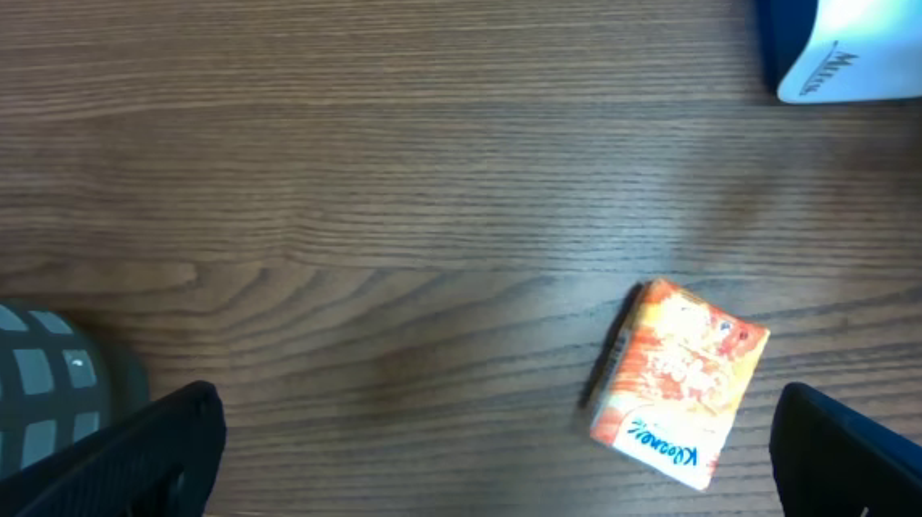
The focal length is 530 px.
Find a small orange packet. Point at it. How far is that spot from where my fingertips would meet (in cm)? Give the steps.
Where the fingertips would meet: at (482, 413), depth: about 9.5 cm
Small orange packet: at (685, 353), depth: about 22.0 cm
Ahead = object depth - fingertip depth = 22.0 - 9.5 = 12.5 cm
Right of the fingertips: about 8.4 cm
Down from the fingertips: about 1.9 cm
Straight-line distance = sqrt(ahead^2 + right^2 + down^2) = sqrt(12.5^2 + 8.4^2 + 1.9^2) = 15.2 cm
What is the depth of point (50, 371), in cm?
20.1
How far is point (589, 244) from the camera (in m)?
0.263
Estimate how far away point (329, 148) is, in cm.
28.3
